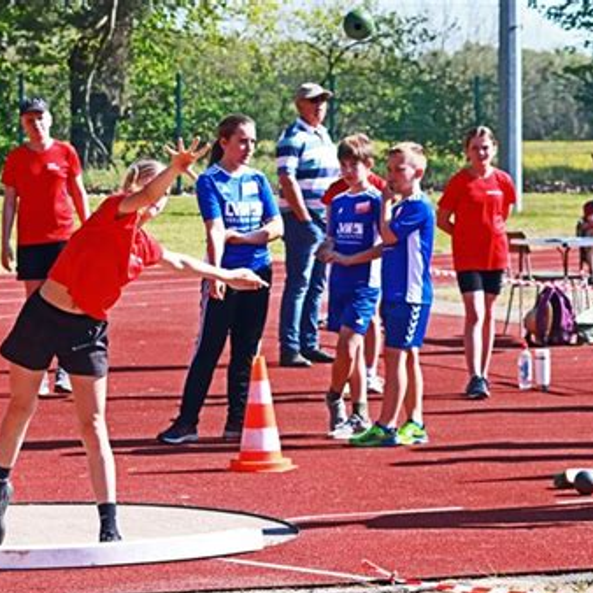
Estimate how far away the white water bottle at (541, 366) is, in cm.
1718.8
